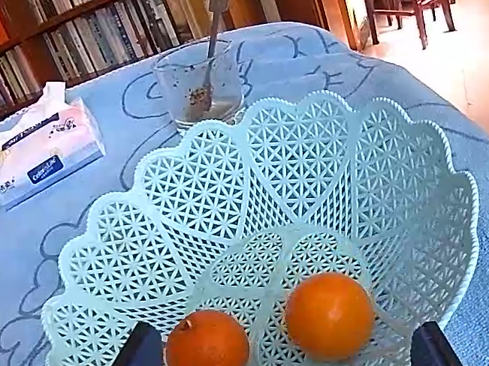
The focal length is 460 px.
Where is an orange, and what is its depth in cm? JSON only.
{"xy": [327, 313], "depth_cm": 18.3}
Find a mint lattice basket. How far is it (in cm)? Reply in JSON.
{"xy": [277, 198], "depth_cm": 28.6}
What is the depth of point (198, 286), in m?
0.267
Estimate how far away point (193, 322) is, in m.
0.205
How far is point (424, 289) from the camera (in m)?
0.189
